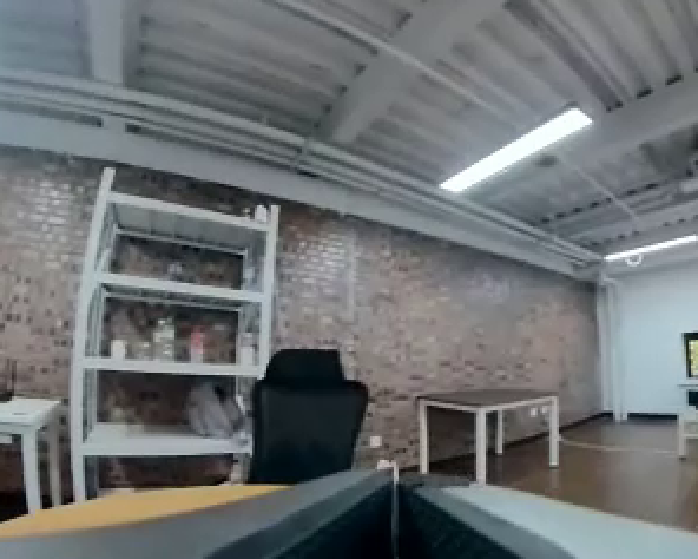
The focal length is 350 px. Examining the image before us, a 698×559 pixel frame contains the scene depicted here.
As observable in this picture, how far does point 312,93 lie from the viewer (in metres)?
2.510

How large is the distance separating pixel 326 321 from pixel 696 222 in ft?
16.519

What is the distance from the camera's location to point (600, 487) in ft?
7.128

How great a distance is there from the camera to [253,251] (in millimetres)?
2656

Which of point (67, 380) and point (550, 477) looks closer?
point (67, 380)

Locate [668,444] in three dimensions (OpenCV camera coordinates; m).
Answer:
(3.552, 1.850, 2.860)

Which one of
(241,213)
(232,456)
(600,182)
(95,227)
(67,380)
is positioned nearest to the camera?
(95,227)

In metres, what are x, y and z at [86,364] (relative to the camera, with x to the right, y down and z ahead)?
(-1.258, 0.384, 1.510)

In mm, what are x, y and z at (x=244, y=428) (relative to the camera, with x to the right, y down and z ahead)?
(-621, 851, 1965)

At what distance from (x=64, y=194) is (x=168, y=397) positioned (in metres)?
1.571

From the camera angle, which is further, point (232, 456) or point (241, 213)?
point (241, 213)

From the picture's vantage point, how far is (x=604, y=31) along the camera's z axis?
5.222 feet

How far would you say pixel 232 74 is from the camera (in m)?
2.330

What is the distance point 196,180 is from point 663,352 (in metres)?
6.427

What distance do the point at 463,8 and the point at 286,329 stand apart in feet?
7.703

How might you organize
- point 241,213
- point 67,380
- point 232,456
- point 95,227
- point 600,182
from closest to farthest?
point 95,227
point 67,380
point 232,456
point 241,213
point 600,182

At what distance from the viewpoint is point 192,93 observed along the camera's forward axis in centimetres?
250.9

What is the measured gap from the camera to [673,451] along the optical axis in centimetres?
261.6

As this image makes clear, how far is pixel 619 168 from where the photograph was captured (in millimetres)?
2989

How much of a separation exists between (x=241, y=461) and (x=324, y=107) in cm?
265.0

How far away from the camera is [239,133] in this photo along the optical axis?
2.409 m

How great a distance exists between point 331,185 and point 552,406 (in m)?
2.962

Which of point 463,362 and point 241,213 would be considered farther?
point 463,362
